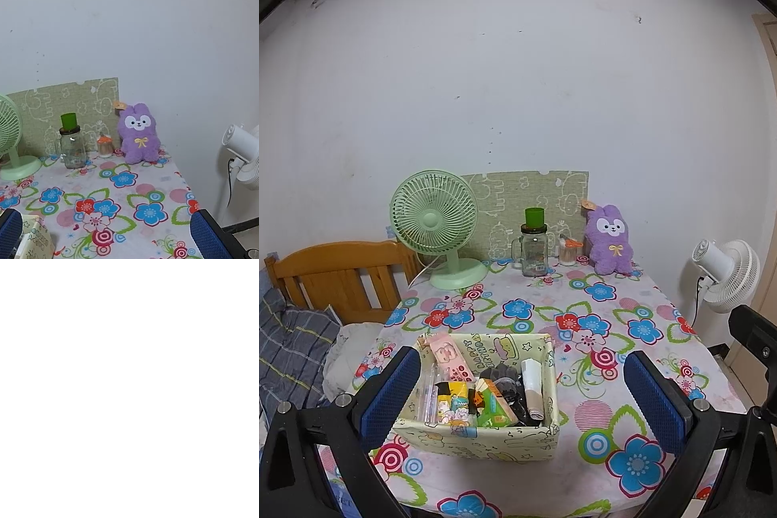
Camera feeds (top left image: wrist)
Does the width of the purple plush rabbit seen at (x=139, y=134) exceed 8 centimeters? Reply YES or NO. YES
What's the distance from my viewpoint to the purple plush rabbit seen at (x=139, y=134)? The camera sees the purple plush rabbit seen at (x=139, y=134) at a depth of 69 centimeters.
